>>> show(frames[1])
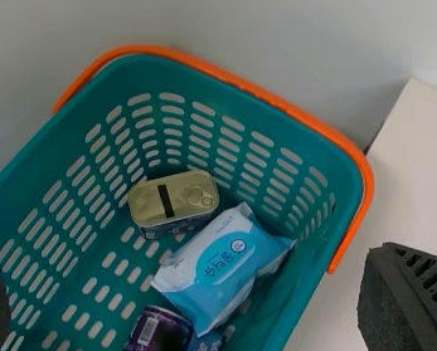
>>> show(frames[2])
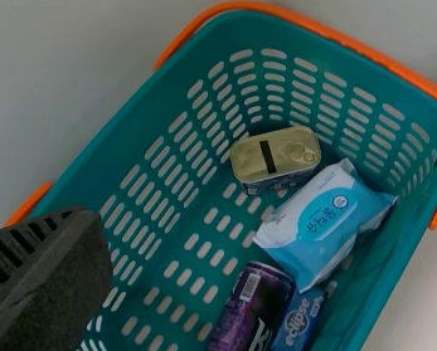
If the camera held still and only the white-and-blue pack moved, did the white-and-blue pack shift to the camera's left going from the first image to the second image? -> no
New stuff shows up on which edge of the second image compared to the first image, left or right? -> left
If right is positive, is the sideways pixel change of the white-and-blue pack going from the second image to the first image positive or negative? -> negative
